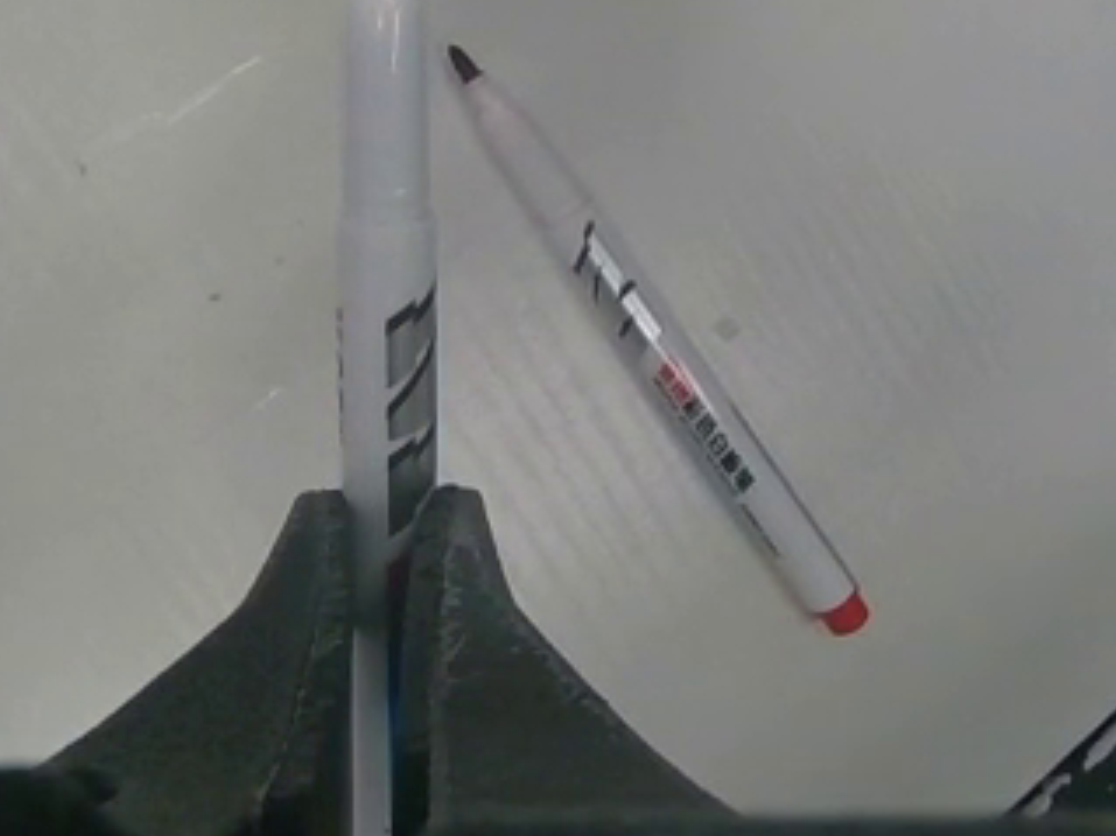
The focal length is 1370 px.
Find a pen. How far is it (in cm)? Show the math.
Location: (669, 365)
Edges: (451, 48), (851, 631)
Apparent span = sqrt((851 - 451)**2 + (631 - 48)**2) = 707 px
Actual span ~ 13.4 cm
Depth = focal length * actual span / apparent span = 1370 * 13.4 / 707 = 26.0 cm
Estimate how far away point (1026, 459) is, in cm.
28.2
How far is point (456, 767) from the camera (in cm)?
7.7
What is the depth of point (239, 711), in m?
0.087
